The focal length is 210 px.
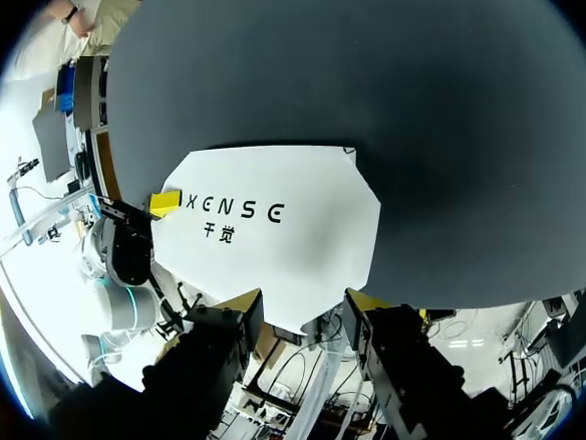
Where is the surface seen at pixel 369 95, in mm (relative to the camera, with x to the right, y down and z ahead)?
(70, -115, 162)

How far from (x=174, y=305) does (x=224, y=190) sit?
3657 mm

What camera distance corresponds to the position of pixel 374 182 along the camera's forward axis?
0.639 ft

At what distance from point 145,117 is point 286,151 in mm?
355

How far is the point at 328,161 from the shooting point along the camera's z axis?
0.541ft

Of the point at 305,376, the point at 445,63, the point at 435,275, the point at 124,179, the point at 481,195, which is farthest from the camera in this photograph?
the point at 305,376

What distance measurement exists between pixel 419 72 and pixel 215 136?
10.00 inches

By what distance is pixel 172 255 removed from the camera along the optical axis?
18.7cm

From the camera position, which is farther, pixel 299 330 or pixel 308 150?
pixel 308 150

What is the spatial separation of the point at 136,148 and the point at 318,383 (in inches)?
42.31

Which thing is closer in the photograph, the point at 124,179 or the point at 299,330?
the point at 299,330

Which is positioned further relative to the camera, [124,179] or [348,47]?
[124,179]

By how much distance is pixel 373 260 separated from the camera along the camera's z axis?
9.04 inches

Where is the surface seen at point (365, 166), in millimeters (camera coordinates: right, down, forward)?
(70, -52, 193)

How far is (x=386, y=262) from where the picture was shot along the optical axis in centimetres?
22.3

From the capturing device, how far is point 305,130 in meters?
0.204

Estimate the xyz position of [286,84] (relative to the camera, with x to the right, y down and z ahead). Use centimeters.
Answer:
(-0.9, -14.2, 19.1)

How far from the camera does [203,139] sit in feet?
0.881

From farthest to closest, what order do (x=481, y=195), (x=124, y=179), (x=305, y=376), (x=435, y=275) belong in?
(x=305, y=376) > (x=124, y=179) > (x=435, y=275) > (x=481, y=195)

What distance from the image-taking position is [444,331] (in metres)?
1.046

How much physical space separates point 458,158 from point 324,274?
0.162 m

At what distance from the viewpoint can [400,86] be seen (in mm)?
146

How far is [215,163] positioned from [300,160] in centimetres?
9.4
